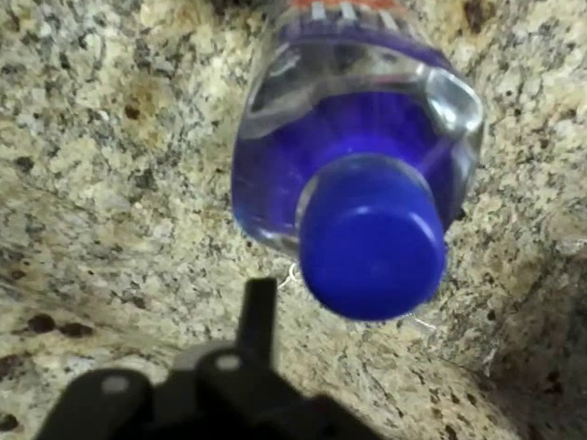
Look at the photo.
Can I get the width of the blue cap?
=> 28 millimeters
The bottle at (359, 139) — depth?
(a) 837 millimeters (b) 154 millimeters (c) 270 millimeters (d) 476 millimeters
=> b
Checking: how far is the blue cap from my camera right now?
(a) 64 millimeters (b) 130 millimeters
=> b
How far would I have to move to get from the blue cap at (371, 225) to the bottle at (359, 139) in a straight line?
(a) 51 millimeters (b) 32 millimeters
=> b
